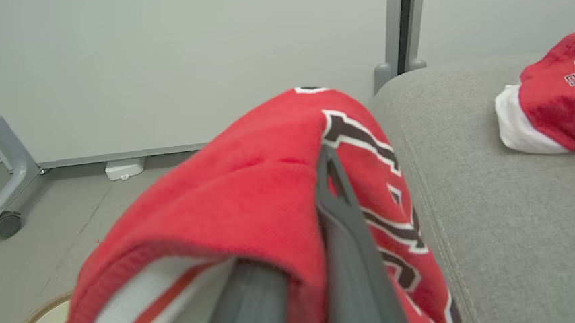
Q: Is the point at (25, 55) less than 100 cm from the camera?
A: Yes
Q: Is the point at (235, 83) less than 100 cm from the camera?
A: Yes
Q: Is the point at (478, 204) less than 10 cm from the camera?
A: No
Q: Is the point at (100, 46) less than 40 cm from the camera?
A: No
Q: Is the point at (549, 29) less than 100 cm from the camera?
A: Yes
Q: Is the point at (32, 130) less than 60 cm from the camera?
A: No
